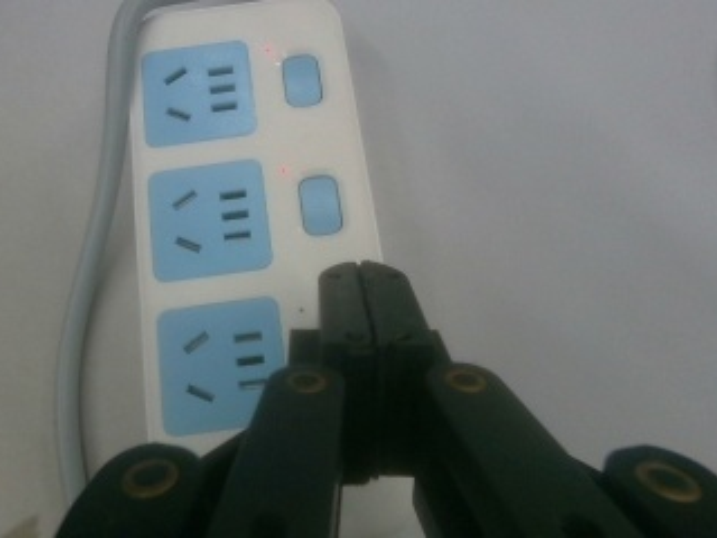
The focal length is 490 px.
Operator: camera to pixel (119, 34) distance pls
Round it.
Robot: 14 centimetres
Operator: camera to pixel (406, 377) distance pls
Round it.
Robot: 8 centimetres
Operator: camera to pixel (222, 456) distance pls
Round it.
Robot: 6 centimetres
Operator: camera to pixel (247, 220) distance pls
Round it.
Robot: 14 centimetres
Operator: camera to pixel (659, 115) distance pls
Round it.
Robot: 19 centimetres
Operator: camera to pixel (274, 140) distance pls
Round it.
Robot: 14 centimetres
